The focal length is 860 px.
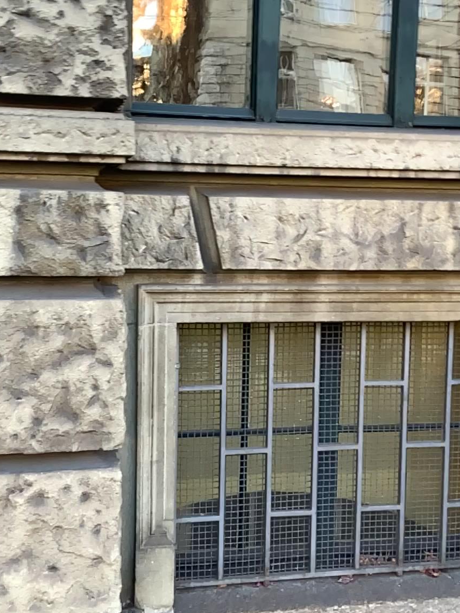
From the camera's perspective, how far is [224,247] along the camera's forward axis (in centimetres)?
286

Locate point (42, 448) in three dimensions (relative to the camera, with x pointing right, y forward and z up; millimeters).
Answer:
(-541, 2506, -408)

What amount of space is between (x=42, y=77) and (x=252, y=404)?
4.59 feet

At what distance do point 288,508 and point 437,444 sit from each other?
621 millimetres

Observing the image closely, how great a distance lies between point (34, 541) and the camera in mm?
2532

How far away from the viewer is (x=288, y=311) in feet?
9.87

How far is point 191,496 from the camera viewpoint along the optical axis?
316cm

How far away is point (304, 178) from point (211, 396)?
85cm

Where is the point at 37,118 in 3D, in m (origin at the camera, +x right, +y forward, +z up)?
(-0.53, 2.37, 0.53)

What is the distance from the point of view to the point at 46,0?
2.33 m

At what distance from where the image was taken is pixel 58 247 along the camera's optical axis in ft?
8.03

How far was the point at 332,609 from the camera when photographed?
10.3 feet

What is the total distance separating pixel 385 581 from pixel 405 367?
81cm

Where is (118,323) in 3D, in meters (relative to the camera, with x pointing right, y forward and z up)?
(-0.34, 2.61, -0.05)

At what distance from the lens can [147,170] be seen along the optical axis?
265cm

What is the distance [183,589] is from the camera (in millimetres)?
3160
